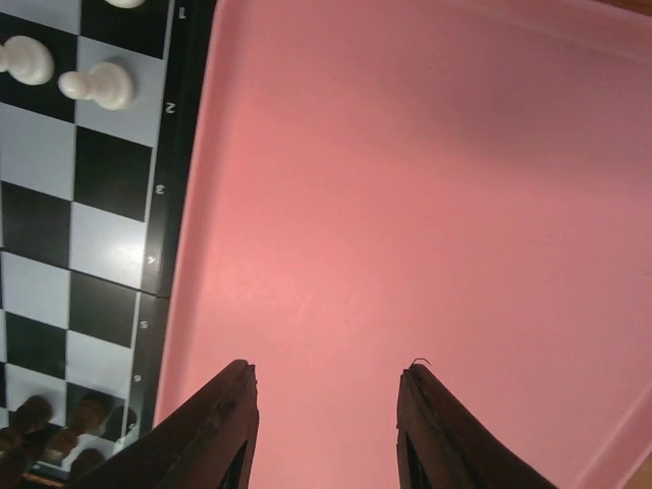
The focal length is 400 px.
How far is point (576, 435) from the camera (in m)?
0.189
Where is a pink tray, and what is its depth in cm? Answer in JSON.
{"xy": [422, 178], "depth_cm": 15.7}
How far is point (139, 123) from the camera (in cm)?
14.8
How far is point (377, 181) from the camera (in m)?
0.159
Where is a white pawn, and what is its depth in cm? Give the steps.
Position in the image: (107, 86)
Edge pixels: (93, 99), (103, 62)
Size in pixels = sqrt((103 - 93)^2 + (99 - 62)^2) = 38 px
Physical size ≈ 1.4 cm
Depth = focal length * physical size / size in pixels = 400 * 1.4 / 38 = 14.7 cm
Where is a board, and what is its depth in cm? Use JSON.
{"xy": [94, 177], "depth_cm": 15.7}
